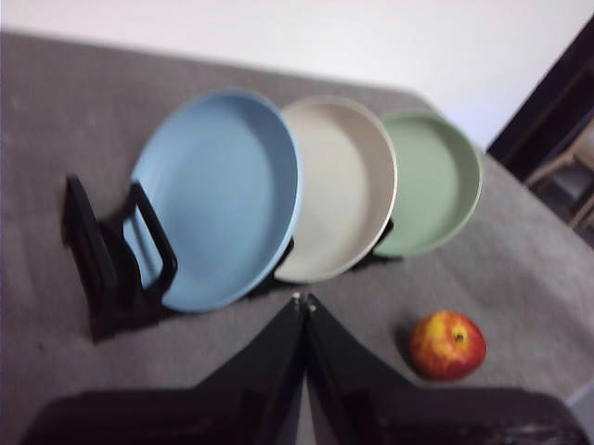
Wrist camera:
Q: The apple seen at (448, 345) width?
A: 7.6 centimeters
Q: Tell me: the apple seen at (448, 345) or the green plate seen at (440, 173), which is nearer the camera?
A: the apple
Q: distance from camera to the blue plate seen at (217, 171)?
A: 40.2 centimeters
